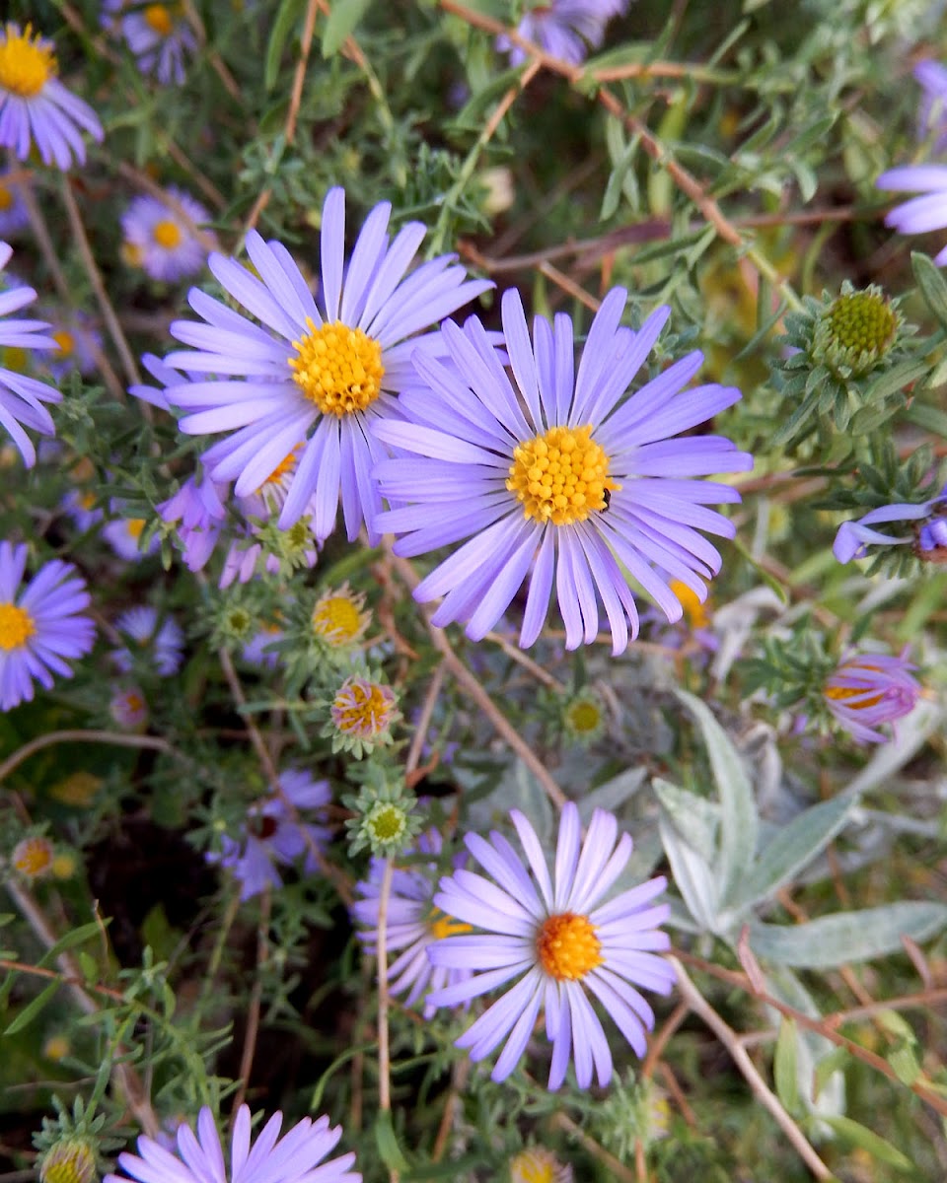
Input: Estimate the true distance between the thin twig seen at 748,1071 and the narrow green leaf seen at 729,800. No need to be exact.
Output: ~3 cm
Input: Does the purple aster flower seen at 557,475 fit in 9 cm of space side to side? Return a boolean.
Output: True
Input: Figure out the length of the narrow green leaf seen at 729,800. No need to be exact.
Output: ~3 cm
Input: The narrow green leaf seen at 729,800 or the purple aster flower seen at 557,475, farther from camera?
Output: The narrow green leaf
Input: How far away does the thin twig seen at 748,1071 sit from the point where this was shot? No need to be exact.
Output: ~18 cm
